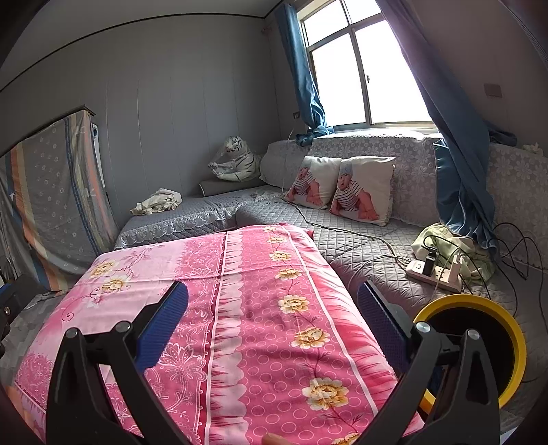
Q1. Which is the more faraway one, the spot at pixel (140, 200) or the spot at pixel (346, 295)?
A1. The spot at pixel (140, 200).

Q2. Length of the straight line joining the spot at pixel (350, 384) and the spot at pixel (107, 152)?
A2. ~265 cm

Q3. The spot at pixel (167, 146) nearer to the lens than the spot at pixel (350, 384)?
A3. No

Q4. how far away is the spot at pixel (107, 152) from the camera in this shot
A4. It's 170 cm away.

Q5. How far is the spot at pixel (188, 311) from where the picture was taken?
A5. 34 cm or so.

